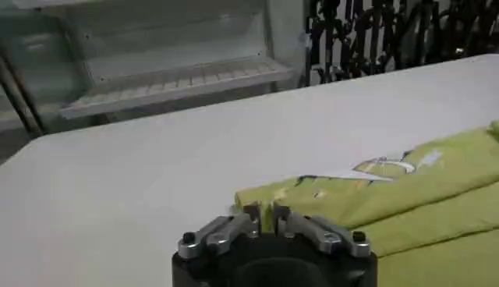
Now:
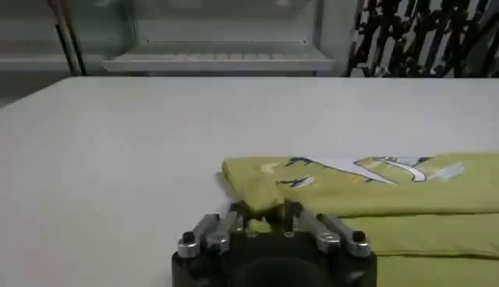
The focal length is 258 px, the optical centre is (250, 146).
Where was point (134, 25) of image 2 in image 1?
[85, 67]
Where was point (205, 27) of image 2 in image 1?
[159, 56]
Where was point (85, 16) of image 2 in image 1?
[31, 67]
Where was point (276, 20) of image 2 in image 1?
[227, 38]
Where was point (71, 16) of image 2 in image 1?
[16, 70]
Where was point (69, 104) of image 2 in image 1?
[48, 168]
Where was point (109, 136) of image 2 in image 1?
[107, 194]
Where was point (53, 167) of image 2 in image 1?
[60, 241]
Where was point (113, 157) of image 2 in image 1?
[120, 216]
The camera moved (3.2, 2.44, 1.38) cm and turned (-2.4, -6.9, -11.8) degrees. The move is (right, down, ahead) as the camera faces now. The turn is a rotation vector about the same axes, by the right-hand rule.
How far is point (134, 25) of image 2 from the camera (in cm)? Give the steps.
Match in image 1: (85, 67)
Lens distortion: small
Corrected for the turn = (85, 67) rotated by (2.4, 6.9, 11.8) degrees = (143, 33)
Parallax in x = 143 - 134 = 9 px, too small to triangulate
Depth: about 124.4 cm
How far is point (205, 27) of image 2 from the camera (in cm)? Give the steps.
Match in image 1: (159, 56)
Lens distortion: small
Corrected for the turn = (159, 56) rotated by (2.4, 6.9, 11.8) degrees = (212, 33)
Parallax in x = 212 - 205 = 7 px, too small to triangulate
Depth: about 124.7 cm
